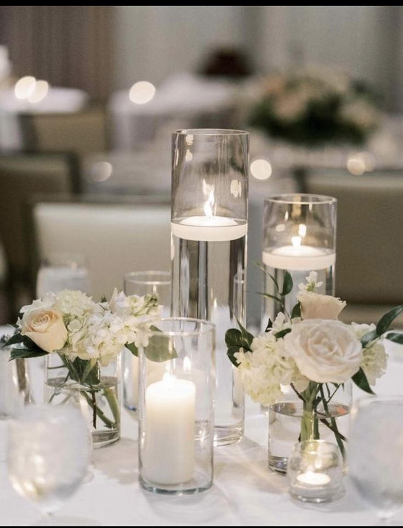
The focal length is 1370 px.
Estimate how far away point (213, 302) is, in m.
1.741
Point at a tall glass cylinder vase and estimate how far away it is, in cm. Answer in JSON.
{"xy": [213, 250], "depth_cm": 173.0}
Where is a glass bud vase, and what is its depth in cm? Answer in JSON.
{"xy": [87, 392], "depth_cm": 168.8}
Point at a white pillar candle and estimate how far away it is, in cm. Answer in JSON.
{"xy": [169, 431], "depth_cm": 154.3}
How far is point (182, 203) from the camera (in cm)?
175.3
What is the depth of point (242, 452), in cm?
170.8
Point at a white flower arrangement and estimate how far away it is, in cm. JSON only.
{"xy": [86, 340], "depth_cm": 164.8}
